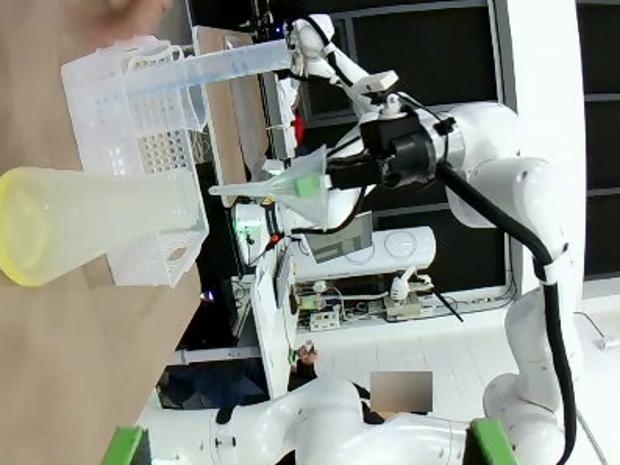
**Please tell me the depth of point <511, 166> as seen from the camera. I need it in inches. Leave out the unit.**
27.4

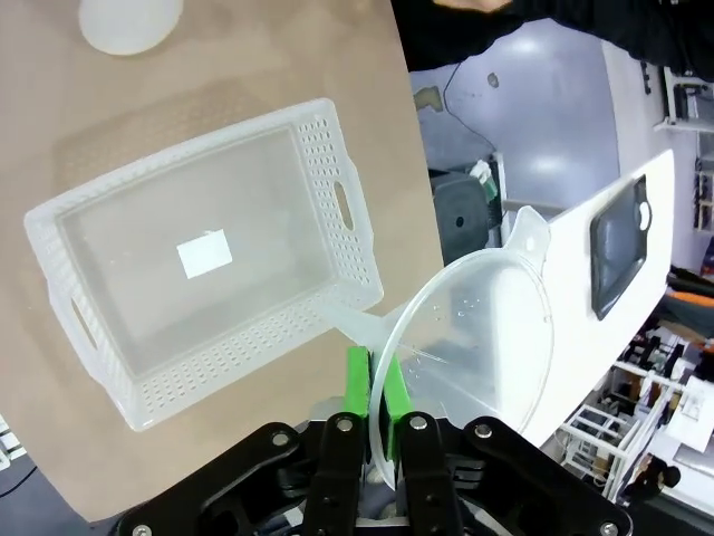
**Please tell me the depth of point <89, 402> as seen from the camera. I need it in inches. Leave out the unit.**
13.6

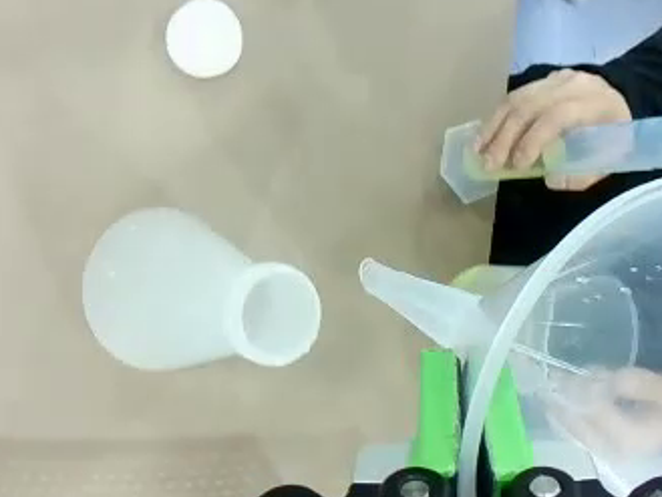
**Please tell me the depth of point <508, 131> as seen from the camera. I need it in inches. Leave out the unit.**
19.5

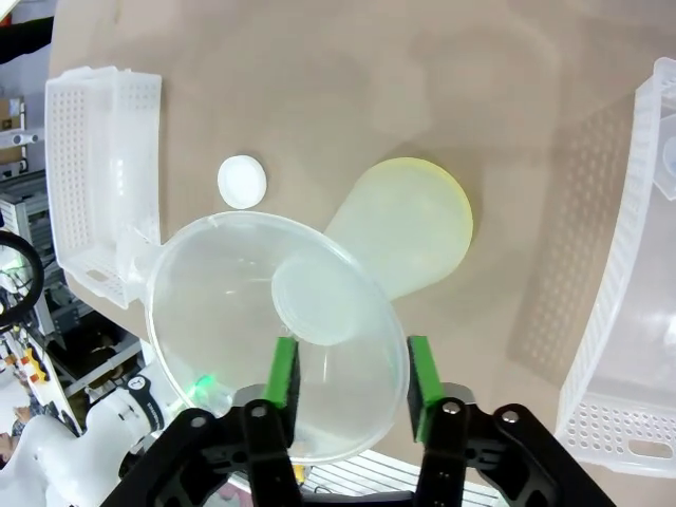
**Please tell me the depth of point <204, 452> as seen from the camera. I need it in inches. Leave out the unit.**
3.6

